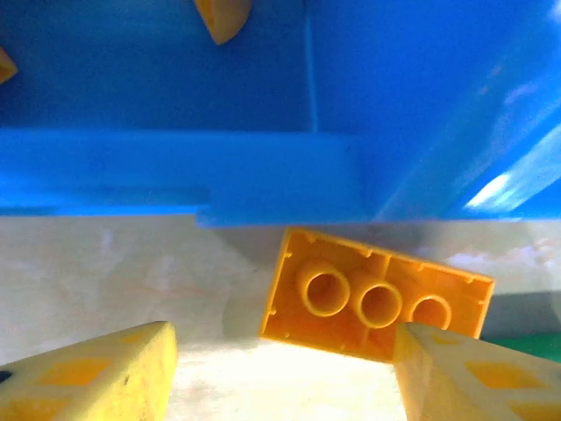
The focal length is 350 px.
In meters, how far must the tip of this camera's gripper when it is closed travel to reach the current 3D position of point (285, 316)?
0.002

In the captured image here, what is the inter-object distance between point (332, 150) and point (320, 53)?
0.162 feet

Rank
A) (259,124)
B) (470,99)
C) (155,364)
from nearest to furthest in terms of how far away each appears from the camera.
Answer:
(470,99) → (155,364) → (259,124)

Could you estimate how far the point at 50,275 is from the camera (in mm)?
106

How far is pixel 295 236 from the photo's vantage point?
9.5 centimetres

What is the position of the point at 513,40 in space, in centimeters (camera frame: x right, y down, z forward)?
(2.0, -1.5, 3.0)

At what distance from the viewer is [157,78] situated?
102mm

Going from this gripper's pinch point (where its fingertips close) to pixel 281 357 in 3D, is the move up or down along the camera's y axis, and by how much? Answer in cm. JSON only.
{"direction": "down", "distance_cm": 2.1}

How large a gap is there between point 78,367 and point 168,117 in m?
0.070

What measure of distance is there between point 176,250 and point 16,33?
76 mm

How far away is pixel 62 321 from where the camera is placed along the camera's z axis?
10.7 centimetres

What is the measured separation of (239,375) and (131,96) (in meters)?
0.096

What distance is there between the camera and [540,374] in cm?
6.3

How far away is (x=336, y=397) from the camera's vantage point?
121 millimetres

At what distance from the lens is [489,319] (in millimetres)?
127

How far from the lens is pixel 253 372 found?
117mm

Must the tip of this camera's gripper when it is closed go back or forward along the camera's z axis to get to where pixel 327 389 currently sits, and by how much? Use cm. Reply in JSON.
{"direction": "forward", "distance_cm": 2.5}

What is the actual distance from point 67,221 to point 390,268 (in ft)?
0.324

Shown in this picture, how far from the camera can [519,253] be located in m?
0.126

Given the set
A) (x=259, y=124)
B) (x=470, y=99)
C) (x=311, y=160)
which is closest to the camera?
(x=470, y=99)

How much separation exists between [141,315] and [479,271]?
0.119 meters

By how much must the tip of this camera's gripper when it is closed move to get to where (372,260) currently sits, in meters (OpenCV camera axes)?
(0.026, -0.015, 0.006)

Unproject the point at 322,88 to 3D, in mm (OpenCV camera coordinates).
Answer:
(11, -33, 92)

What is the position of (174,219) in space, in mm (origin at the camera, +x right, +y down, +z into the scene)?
(-34, 3, 109)

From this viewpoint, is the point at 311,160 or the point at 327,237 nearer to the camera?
the point at 311,160

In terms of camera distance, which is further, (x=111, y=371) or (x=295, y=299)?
(x=295, y=299)
